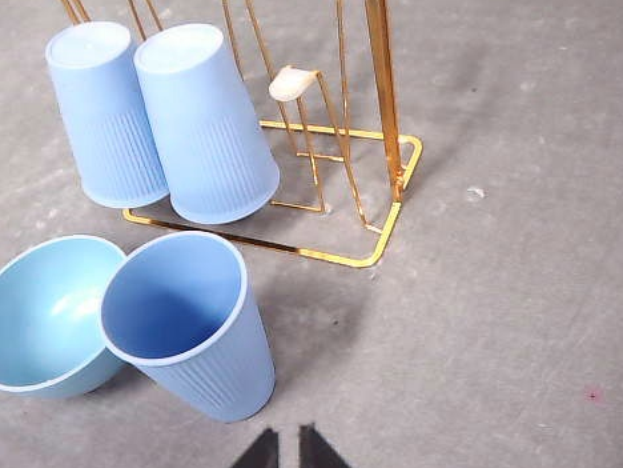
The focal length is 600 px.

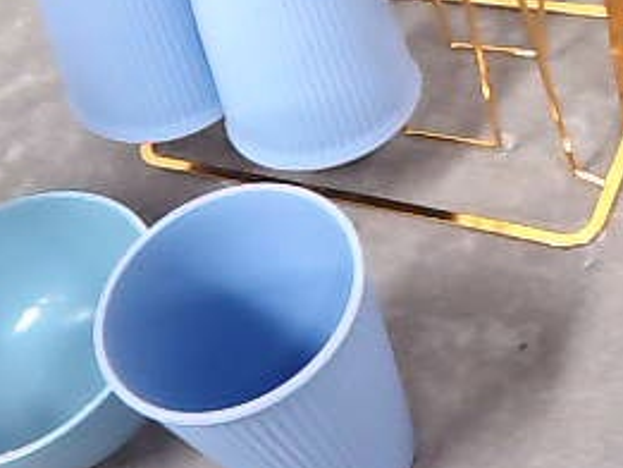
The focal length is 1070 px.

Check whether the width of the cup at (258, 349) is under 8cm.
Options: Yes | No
No
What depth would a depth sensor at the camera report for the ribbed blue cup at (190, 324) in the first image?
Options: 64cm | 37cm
37cm
